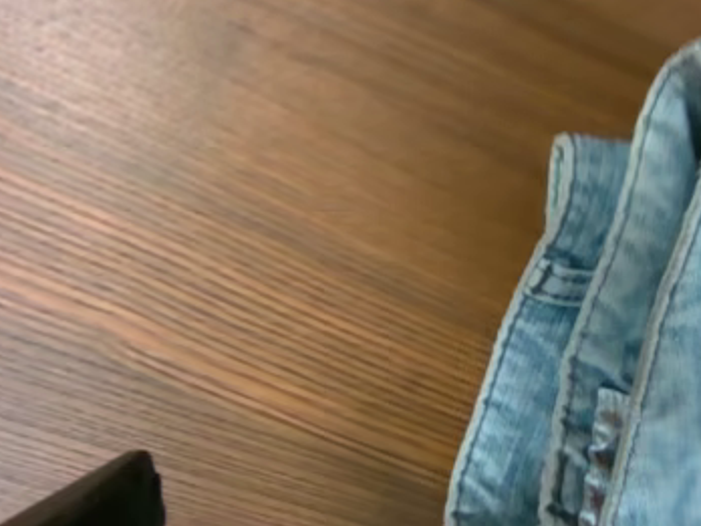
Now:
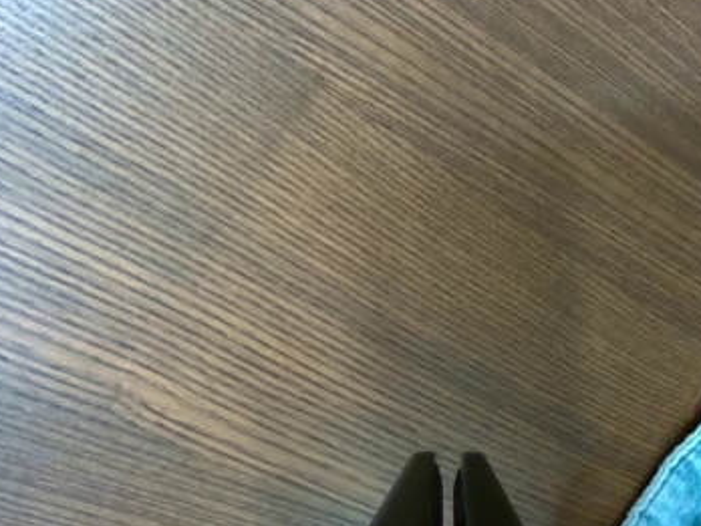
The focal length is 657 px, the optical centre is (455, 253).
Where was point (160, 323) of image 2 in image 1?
[130, 264]
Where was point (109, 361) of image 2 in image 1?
[90, 303]
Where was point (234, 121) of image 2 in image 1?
[175, 74]
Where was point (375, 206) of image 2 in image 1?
[313, 138]
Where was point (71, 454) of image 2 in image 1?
[65, 394]
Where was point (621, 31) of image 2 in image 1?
out of view
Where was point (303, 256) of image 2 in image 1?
[252, 191]
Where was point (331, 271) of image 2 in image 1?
[280, 202]
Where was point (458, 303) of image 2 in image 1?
[409, 225]
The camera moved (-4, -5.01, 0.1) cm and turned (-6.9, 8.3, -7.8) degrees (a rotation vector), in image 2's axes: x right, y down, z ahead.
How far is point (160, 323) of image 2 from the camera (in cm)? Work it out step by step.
In image 1: (130, 264)
Lens distortion: small
Corrected for the turn = (130, 264) rotated by (6.9, -8.3, 7.8) degrees = (5, 126)
Parallax in y = 126 − 323 = -197 px
Pixels from centre = 126 − 253 = -127 px
Depth = (focal length × move down − pixels from centre × move ahead) / parallax = (657 × (-5.01) − (-127) × 0.1) / (-197) = (-3291.57 − (-12.7)) / (-197) = -3278.87 / (-197) = 16.6 cm
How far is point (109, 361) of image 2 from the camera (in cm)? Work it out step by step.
In image 1: (90, 303)
Lens distortion: small
Corrected for the turn = (90, 303) rotated by (6.9, -8.3, 7.8) degrees = (-46, 163)
Parallax in y = 163 − 361 = -198 px
Pixels from centre = 163 − 253 = -90 px
Depth = (focal length × move down − pixels from centre × move ahead) / parallax = (657 × (-5.01) − (-90) × 0.1) / (-198) = (-3291.57 − (-9)) / (-198) = -3282.57 / (-198) = 16.6 cm
